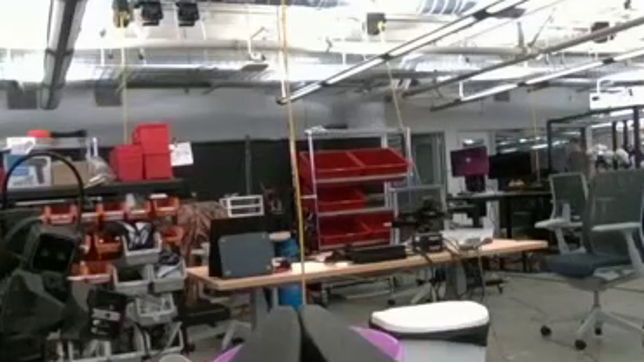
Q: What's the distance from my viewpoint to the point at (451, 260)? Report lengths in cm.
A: 276.3 centimetres
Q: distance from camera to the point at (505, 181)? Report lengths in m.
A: 5.620 metres
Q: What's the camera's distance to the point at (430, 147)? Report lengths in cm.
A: 562.0 centimetres
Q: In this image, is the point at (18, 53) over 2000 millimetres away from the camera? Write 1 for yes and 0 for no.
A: 1
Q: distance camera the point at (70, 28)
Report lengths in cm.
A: 338.7 centimetres
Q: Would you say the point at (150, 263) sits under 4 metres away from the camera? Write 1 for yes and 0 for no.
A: 1
